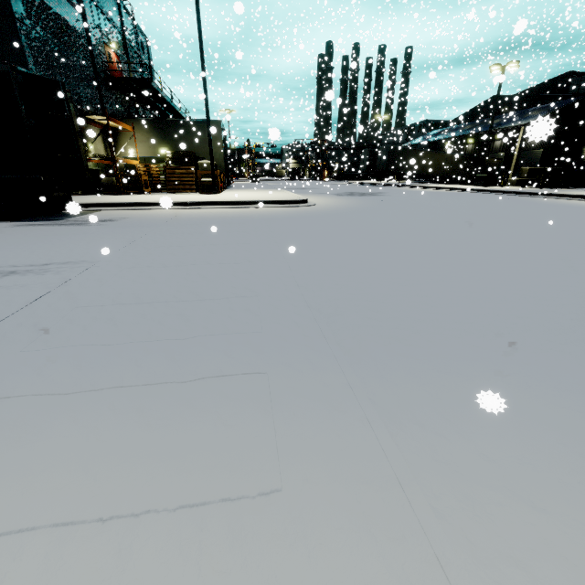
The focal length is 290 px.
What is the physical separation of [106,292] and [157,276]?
2.28ft

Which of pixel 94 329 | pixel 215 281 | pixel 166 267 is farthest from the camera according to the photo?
pixel 166 267

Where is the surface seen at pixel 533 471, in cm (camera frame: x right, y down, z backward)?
(111, 82, -135)

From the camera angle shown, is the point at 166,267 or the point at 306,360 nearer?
the point at 306,360

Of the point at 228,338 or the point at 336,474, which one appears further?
the point at 228,338

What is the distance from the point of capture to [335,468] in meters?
1.37

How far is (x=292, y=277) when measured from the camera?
12.9 feet

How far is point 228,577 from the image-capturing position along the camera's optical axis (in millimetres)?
1001

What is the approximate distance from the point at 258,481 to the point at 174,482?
376mm

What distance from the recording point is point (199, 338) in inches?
95.7

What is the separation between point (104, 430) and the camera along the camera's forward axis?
1.56 metres

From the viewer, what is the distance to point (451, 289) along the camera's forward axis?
3494mm

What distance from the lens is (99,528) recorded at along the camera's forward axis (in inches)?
44.7

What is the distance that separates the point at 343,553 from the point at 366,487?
29cm

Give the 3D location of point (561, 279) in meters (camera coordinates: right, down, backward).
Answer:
(3.51, -0.17, -3.81)

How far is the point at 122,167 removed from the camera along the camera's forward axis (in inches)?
882

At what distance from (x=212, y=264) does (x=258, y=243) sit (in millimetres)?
1576

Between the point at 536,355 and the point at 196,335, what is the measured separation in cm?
268

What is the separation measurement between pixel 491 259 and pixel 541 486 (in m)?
4.31

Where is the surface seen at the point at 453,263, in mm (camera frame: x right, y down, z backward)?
(2478, -442, -4492)

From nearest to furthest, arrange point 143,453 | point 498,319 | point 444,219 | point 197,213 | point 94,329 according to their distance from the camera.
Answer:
1. point 143,453
2. point 94,329
3. point 498,319
4. point 444,219
5. point 197,213

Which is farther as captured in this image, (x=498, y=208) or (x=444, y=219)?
(x=498, y=208)

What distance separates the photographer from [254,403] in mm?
1738
